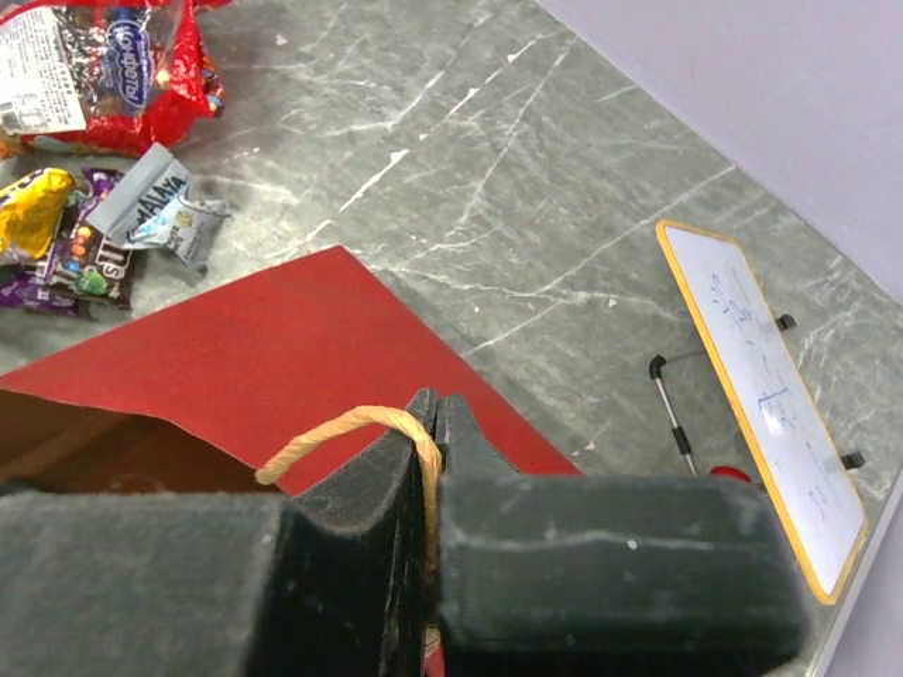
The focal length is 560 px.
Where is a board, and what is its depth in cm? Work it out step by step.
Location: (813, 494)
Opposite edges: (694, 228), (847, 572)
Size in the image = √((847 − 694)² + (572 − 228)²) = 376 px
Real size ≈ 29.8 cm
Depth = focal length × real size ÷ size in the image = 560 × 29.8 ÷ 376 = 44.4 cm
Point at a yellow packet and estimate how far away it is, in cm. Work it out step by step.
Location: (33, 203)
Opposite edges: (37, 171), (37, 258)
Size in the image = 258 − 171 = 87 px
Real size ≈ 6.7 cm
Depth = focal length × real size ÷ size in the image = 560 × 6.7 ÷ 87 = 43.1 cm
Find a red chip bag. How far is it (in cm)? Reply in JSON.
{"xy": [102, 76], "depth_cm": 46.5}
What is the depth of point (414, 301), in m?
0.519
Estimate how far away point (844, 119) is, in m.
0.542
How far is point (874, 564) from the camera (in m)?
0.551
